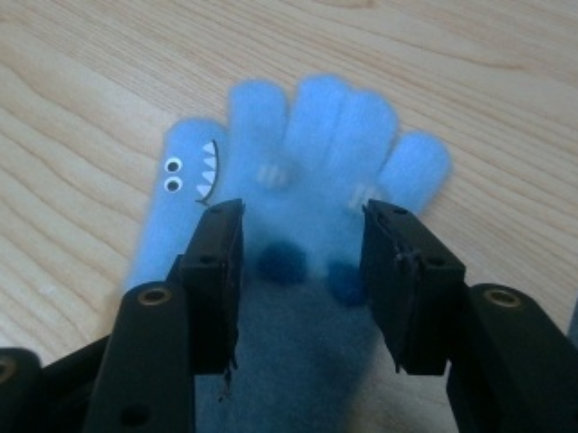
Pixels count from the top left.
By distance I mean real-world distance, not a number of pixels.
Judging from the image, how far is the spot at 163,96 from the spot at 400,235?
101 mm
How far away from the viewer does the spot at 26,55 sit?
143 mm
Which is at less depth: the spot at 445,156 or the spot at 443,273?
the spot at 443,273
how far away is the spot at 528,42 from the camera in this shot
164 mm
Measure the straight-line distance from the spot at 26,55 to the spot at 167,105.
61 mm
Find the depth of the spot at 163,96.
139 mm
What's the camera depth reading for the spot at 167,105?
138 mm
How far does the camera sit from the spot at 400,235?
83 mm
